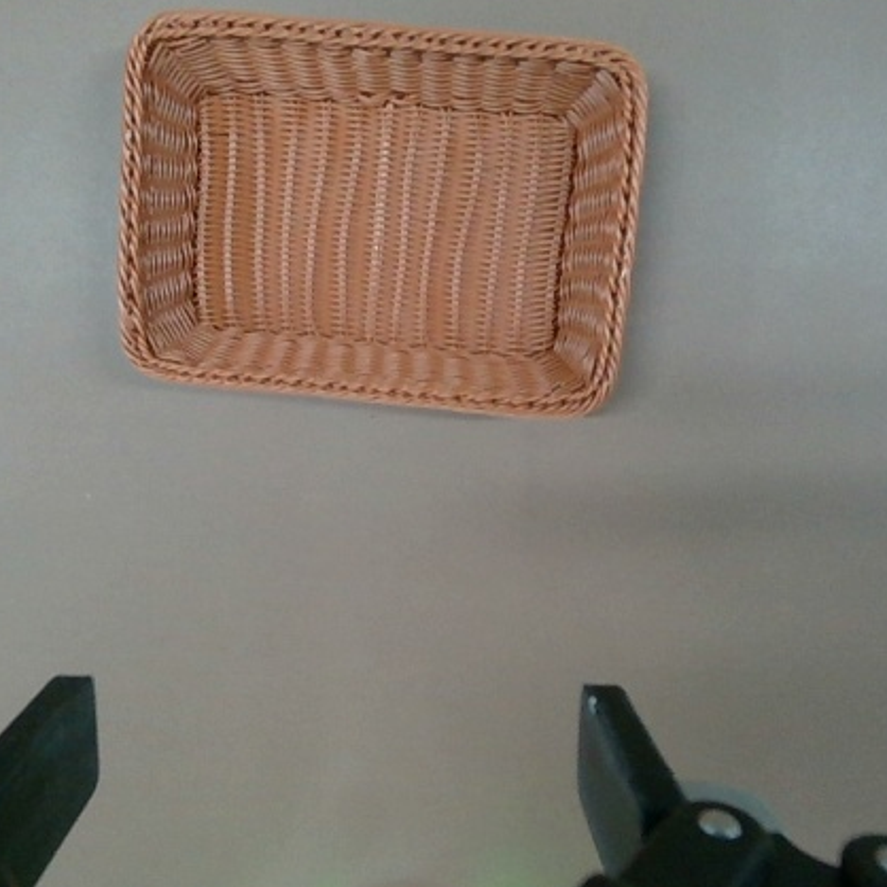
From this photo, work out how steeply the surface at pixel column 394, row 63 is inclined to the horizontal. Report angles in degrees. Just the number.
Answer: 66
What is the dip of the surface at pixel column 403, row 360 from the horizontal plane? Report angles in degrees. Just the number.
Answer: 61
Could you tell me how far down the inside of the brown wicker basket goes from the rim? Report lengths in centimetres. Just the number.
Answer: 6
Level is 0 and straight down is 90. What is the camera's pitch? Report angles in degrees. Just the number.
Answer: 79
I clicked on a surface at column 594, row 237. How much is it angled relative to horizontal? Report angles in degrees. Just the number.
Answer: 67
